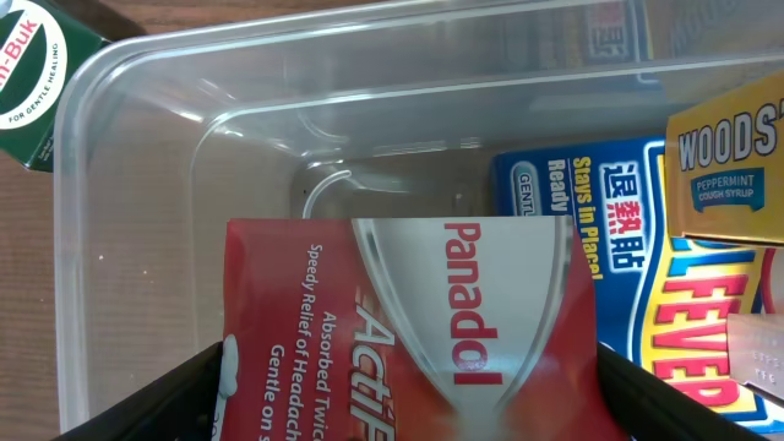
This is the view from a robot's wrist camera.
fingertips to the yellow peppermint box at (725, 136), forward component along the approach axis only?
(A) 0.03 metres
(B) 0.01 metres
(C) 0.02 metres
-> (A)
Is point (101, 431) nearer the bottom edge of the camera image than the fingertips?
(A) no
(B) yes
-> (B)
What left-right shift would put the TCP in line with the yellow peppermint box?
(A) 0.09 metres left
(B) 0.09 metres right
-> (B)
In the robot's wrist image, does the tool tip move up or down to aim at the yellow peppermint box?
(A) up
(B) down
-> (A)
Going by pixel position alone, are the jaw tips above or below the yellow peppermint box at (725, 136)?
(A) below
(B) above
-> (A)
